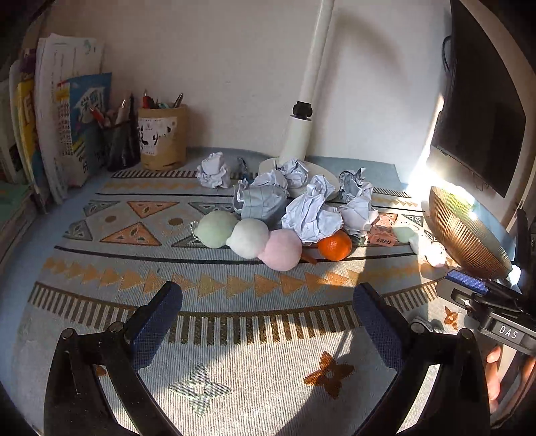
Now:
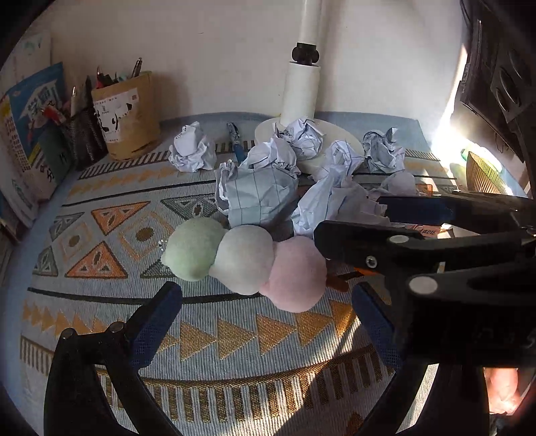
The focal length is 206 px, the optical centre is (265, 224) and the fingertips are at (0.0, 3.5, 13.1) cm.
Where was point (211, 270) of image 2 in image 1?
[228, 241]
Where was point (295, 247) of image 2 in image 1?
[282, 234]
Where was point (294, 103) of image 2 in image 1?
[291, 147]
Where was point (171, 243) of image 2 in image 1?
[204, 222]
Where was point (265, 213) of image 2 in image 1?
[265, 211]
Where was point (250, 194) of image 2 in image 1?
[257, 198]
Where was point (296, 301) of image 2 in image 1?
[281, 265]
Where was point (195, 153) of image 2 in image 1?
[217, 173]
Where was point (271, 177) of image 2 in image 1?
[271, 189]
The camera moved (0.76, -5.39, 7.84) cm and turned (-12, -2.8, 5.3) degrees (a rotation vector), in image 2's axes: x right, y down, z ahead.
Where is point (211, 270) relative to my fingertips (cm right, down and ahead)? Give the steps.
In image 1: (228, 241)
Lens distortion: small
With the camera's turn undone = (228, 241) rotated by (12, 2.8, -5.3) degrees = (238, 201)
Shift in y = 201 − 270 = -69 px
Pixels from centre = 201 − 224 = -23 px
Depth = (focal length × move down − pixels from centre × move ahead) / shift = (206 × (-5.39) − (-23) × 7.84) / (-69) = (-1110.34 − (-180.32)) / (-69) = -930.02 / (-69) = 13.5 cm
Right of the camera ≈ -3.7 cm
Down from the camera ≈ 3.2 cm
Offset = (right, down, depth) − fingertips = (-3.7, 3.2, 13.5) − (0.0, 3.5, 13.1) = (-3.7, -0.3, 0.4) cm
Would the fingertips close on that exact spot? maybe
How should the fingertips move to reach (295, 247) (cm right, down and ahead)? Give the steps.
In image 1: (282, 234)
Lens distortion: small
With the camera's turn undone = (282, 234) rotated by (12, 2.8, -5.3) degrees = (291, 188)
Shift in y = 188 − 247 = -59 px
Pixels from centre = 188 − 224 = -36 px
Depth = (focal length × move down − pixels from centre × move ahead) / shift = (206 × (-5.39) − (-36) × 7.84) / (-59) = (-1110.34 − (-282.24)) / (-59) = -828.1 / (-59) = 14.0 cm
Right of the camera = (x − centre x) × depth / focal length = (295 − 265) × 14.0 / 206 = 2.0 cm
Down from the camera = (y − centre y) × depth / focal length = (247 − 224) × 14.0 / 206 = 1.6 cm
Offset = (right, down, depth) − fingertips = (2.0, 1.6, 14.0) − (0.0, 3.5, 13.1) = (2.0, -1.9, 0.9) cm
Would the fingertips close on that exact spot? maybe
